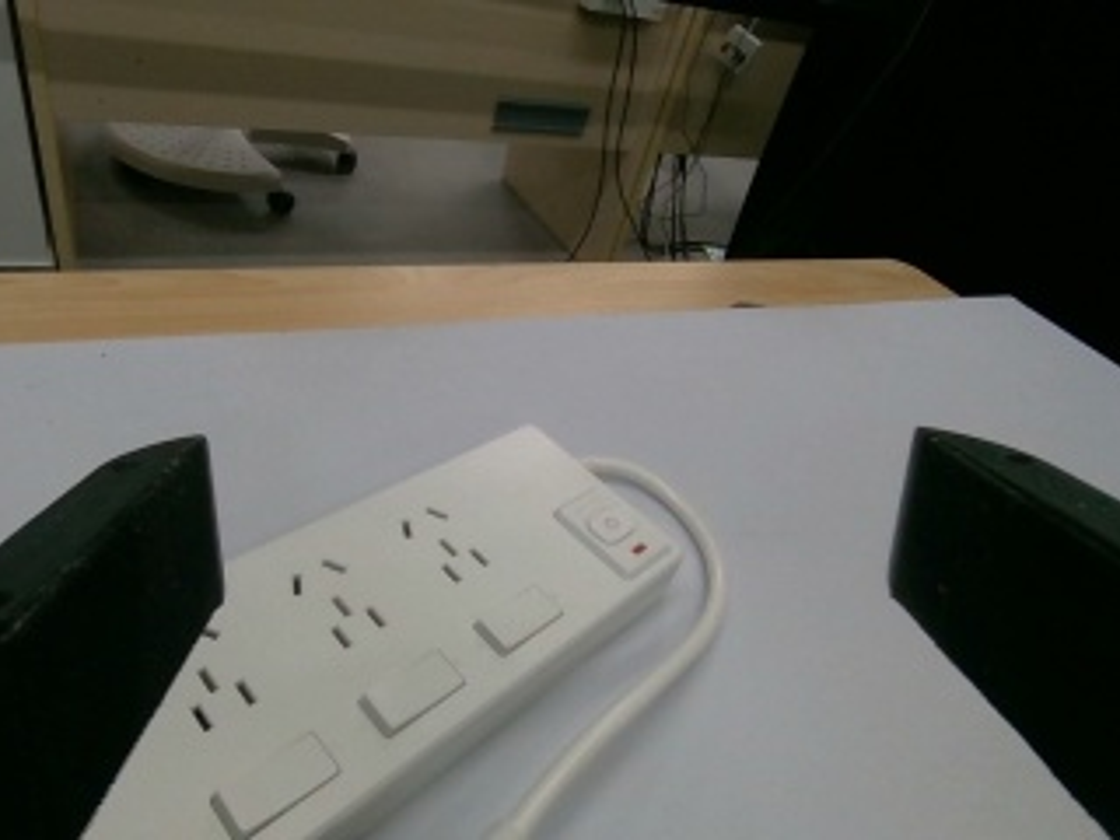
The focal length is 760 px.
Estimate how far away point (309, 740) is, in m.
0.200
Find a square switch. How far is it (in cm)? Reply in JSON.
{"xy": [519, 621], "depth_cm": 24.1}
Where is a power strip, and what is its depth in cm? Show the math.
Location: (411, 638)
Endpoints: (260, 546), (439, 766)
Size in pixels = sqrt((439 - 260)^2 + (766 - 546)^2) = 284 px
Real size: about 8.8 cm
Depth = focal length * real size / size in pixels = 760 * 8.8 / 284 = 23.5 cm
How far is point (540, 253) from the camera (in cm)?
191.7
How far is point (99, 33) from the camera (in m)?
1.185
